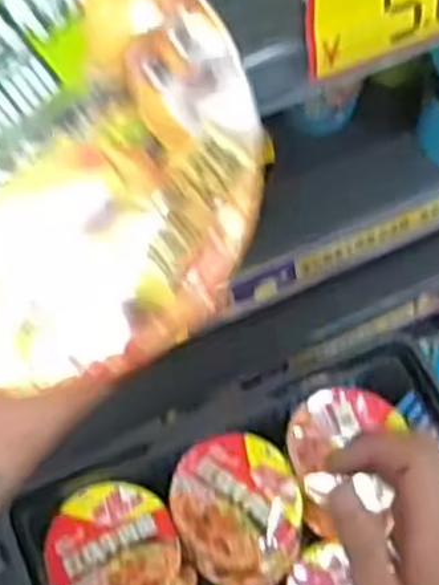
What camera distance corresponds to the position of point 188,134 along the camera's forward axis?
23.6 centimetres

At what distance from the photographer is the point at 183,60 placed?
0.237m

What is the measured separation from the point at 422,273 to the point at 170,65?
88.0 centimetres

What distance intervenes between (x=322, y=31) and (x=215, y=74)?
27.1cm

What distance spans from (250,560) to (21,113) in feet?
2.265

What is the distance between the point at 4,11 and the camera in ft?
0.761

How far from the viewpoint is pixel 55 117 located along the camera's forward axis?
23.4 cm

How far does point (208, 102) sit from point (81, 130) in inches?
1.46

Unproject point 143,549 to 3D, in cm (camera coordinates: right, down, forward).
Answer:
(-7.8, 26.0, 84.1)

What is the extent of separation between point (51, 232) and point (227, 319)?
0.527 m

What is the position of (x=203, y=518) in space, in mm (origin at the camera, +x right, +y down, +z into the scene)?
(-17, 229, 848)

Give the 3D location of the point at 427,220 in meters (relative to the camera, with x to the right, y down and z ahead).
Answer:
(0.194, -0.067, 0.799)

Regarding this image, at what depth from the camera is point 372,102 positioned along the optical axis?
0.841 metres

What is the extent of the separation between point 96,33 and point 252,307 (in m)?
0.533

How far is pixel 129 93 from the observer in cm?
23.7

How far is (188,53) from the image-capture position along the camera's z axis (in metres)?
0.237

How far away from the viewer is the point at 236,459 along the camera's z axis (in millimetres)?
889

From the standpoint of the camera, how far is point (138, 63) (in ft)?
0.770
